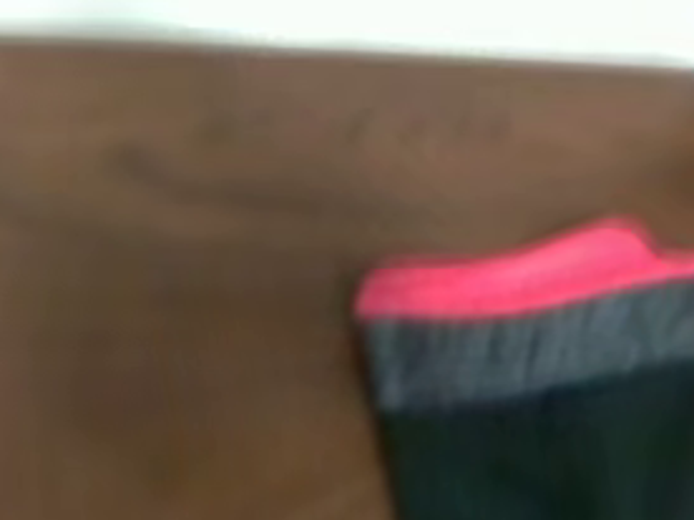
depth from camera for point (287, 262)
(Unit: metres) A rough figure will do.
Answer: Approx. 0.36 m
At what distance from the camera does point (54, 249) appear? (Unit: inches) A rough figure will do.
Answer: Approx. 13 in
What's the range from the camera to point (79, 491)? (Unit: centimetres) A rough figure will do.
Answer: Approx. 29 cm
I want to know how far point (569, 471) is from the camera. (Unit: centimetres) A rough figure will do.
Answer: Approx. 34 cm
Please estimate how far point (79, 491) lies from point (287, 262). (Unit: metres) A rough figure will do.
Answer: Approx. 0.13 m
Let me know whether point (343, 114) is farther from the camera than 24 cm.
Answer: Yes
